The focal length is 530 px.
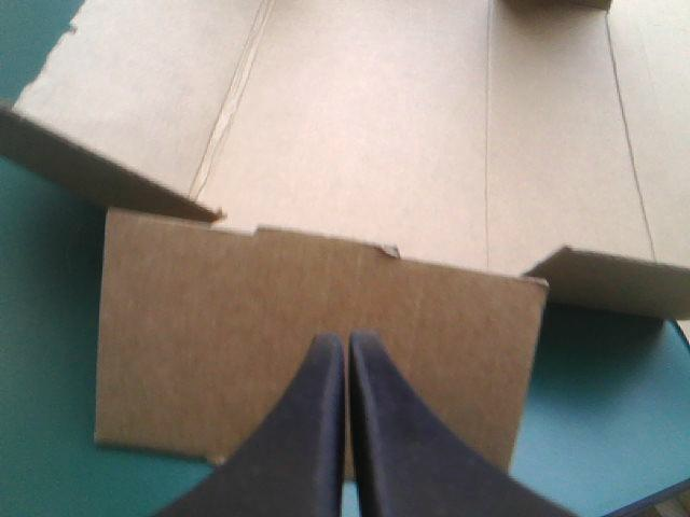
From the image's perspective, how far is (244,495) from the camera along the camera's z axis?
0.205 feet

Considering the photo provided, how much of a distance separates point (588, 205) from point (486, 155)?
0.070m

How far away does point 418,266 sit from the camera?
0.206 m

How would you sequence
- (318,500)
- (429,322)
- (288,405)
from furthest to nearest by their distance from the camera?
1. (429,322)
2. (288,405)
3. (318,500)

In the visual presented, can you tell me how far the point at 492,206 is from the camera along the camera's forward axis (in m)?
0.331

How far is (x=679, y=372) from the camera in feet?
0.905

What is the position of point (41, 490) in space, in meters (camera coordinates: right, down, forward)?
(-0.125, 0.108, 0.225)

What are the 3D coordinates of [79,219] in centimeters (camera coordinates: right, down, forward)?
(-14.8, -0.7, 30.5)

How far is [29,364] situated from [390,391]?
0.756 ft

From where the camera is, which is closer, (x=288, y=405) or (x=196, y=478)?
(x=288, y=405)

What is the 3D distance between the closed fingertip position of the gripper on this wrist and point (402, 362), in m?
0.094

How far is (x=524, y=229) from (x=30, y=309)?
275mm

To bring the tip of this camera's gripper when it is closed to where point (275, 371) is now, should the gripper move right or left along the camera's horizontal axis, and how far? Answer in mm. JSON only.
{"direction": "left", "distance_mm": 28}

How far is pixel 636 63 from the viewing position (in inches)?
16.92

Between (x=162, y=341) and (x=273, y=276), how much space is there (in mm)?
53

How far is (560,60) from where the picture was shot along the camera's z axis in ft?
1.388

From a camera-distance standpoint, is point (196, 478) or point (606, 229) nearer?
point (196, 478)

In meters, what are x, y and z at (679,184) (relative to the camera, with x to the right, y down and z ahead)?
(0.223, -0.031, 0.354)

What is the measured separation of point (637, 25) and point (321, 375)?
0.490 m

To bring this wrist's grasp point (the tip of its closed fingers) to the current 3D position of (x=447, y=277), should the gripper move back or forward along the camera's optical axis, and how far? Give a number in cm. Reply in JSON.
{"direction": "forward", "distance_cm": 8.6}

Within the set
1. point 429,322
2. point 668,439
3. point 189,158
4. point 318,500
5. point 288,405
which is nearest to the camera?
point 318,500

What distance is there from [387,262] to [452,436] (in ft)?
0.432

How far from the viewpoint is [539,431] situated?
0.253m

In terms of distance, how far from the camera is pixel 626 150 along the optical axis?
36.9cm

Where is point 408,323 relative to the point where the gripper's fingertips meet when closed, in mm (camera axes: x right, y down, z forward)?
(25, 4, 88)

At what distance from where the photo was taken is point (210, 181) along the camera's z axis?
0.325 meters
